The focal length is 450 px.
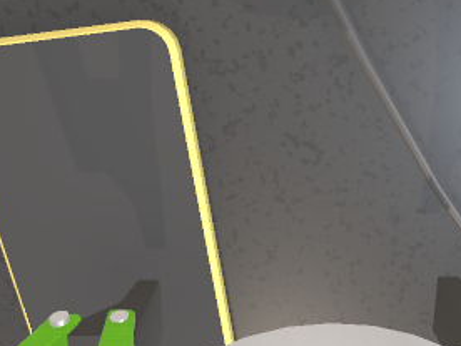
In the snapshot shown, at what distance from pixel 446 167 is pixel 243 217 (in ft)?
0.232

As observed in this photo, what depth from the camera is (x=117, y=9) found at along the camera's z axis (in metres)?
0.137

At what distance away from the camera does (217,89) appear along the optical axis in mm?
143

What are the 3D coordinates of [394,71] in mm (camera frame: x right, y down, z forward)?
(51, -32, 135)

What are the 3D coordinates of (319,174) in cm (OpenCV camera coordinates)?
(3.0, 0.1, 14.9)

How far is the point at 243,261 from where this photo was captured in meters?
0.164

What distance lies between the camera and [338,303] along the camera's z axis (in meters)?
0.167

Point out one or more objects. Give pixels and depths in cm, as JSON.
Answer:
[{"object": "phone", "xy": [95, 178], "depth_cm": 14.8}]

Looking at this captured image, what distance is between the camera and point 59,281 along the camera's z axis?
0.536 ft

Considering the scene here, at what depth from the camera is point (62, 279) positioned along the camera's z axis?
0.163m

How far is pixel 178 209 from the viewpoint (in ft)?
0.491

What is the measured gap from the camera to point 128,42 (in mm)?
132
